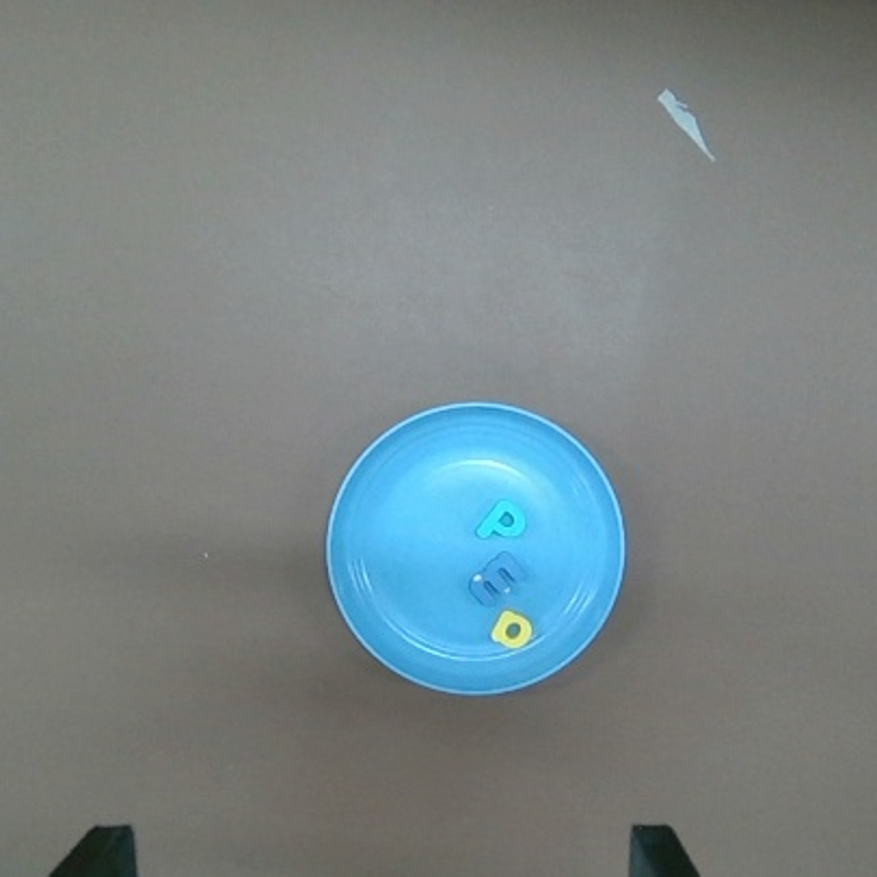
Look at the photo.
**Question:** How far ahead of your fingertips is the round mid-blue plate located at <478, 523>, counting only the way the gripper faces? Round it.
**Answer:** 41 centimeters from the fingertips.

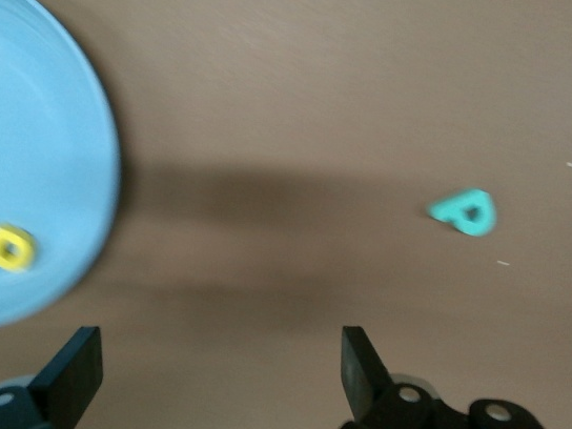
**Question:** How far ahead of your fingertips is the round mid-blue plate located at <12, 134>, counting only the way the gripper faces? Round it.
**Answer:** 7 centimeters from the fingertips.

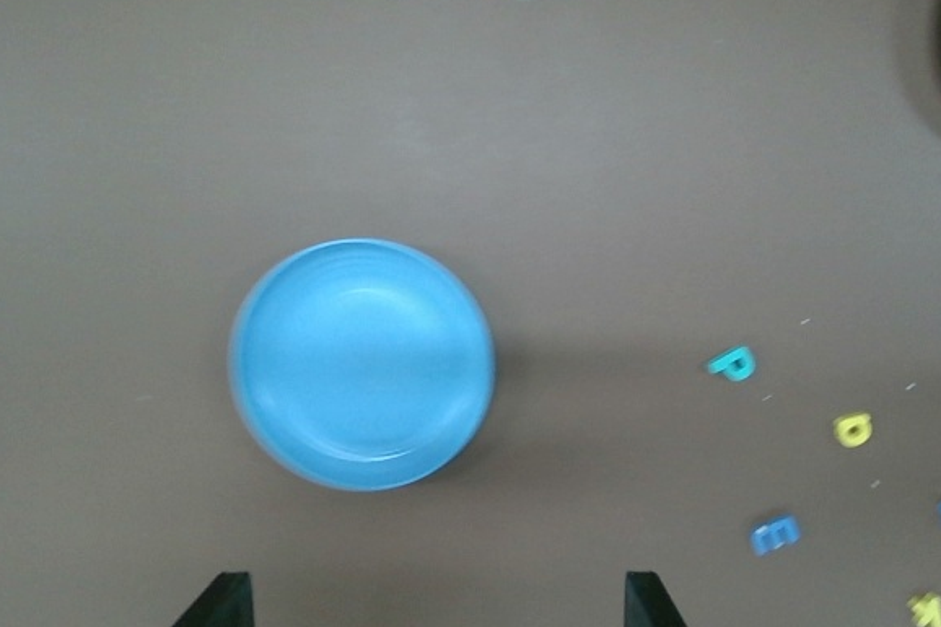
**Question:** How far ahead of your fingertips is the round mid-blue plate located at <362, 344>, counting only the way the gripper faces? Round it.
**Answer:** 34 centimeters from the fingertips.

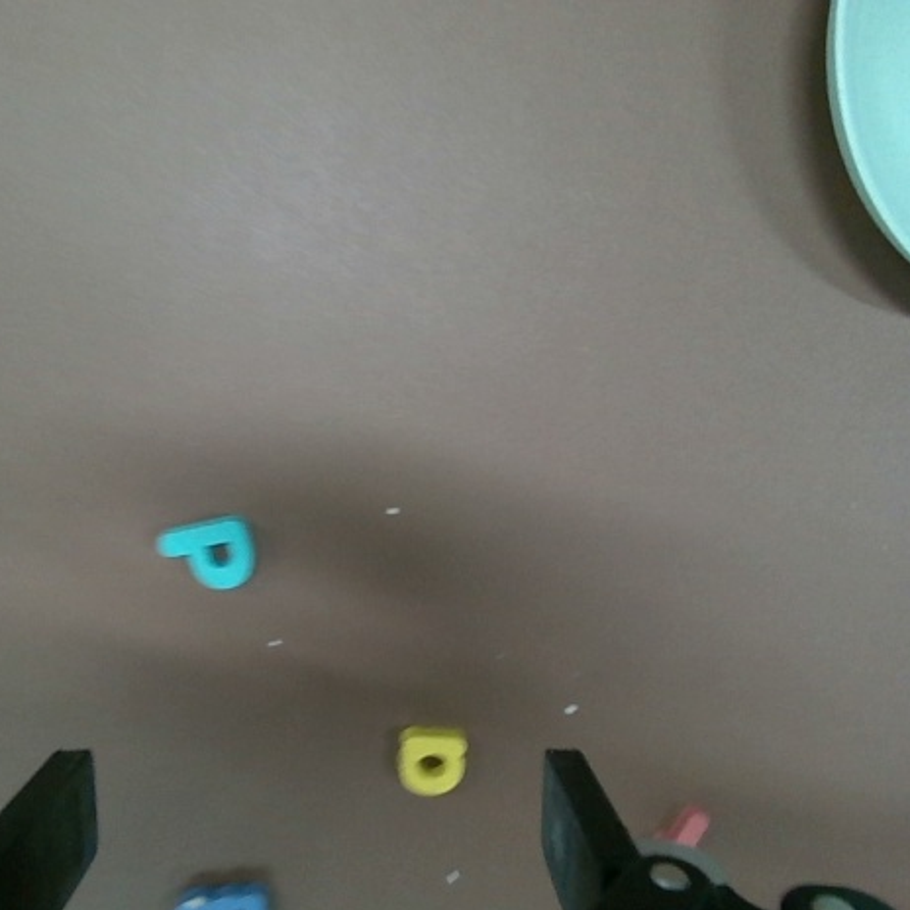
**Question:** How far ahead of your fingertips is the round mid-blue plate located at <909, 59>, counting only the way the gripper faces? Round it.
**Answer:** 11 centimeters from the fingertips.

